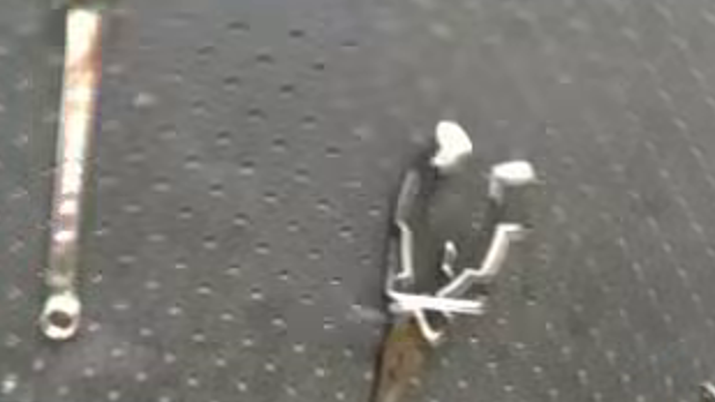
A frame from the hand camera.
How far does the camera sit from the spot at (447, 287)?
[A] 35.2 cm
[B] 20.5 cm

A

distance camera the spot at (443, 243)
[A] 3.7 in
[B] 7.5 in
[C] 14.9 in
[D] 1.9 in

C

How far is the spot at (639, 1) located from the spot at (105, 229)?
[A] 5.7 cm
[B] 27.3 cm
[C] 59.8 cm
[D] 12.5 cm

B

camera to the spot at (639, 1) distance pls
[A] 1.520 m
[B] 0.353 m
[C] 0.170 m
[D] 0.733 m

B

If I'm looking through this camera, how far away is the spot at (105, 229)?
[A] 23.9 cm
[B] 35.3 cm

B

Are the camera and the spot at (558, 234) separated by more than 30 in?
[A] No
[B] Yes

A

